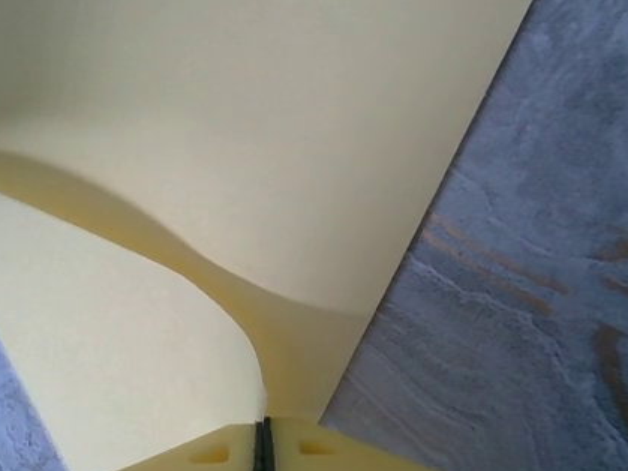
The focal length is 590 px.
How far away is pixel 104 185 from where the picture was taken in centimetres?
11.4

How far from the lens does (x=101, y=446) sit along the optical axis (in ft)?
0.434

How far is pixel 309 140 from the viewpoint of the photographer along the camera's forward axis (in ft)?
0.313

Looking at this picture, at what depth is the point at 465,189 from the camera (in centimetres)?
8.7

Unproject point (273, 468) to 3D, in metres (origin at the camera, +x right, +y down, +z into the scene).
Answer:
(-0.005, 0.029, 0.073)

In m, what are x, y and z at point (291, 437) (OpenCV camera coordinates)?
(-0.003, 0.028, 0.083)

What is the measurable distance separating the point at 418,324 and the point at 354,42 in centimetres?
4.5

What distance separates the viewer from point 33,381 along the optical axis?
142mm

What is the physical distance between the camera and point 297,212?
3.87 inches

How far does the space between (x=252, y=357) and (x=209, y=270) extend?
18mm

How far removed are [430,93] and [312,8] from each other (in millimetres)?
23

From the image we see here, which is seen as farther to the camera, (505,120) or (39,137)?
(39,137)

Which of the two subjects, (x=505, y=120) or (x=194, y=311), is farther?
(x=194, y=311)

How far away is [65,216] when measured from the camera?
123 millimetres

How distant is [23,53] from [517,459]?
11.9 centimetres

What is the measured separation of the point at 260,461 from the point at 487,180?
0.163ft

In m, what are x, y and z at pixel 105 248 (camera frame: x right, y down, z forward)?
(-0.044, 0.003, 0.120)

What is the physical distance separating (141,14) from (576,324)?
0.088 metres

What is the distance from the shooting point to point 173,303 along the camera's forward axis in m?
0.114

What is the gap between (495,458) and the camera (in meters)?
0.091
